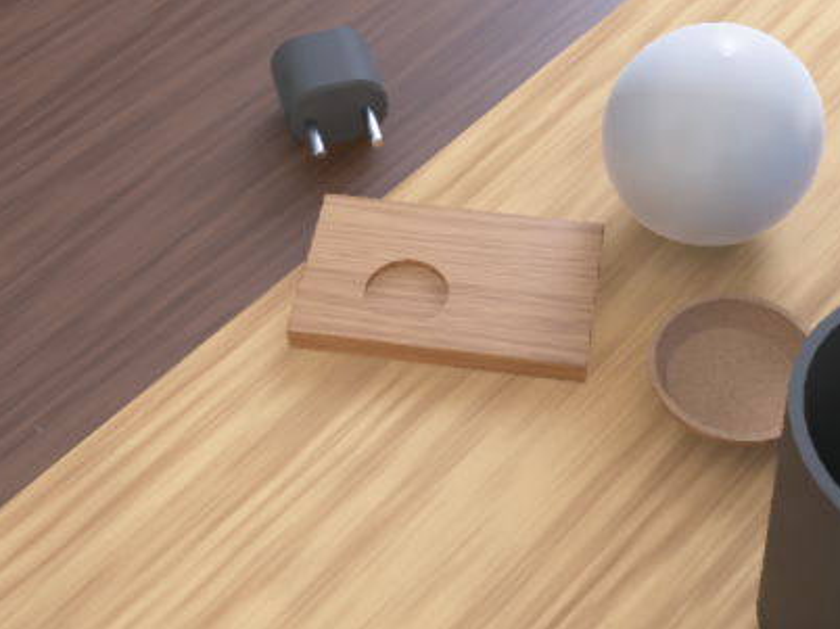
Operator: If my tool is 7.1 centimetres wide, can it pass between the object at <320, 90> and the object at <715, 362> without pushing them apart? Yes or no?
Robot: Yes.
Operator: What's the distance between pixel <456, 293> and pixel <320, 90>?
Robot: 8.5 centimetres.
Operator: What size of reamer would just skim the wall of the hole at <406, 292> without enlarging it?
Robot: 2.5 centimetres.
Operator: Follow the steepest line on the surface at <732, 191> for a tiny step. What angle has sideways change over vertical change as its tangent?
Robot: 17 deg.
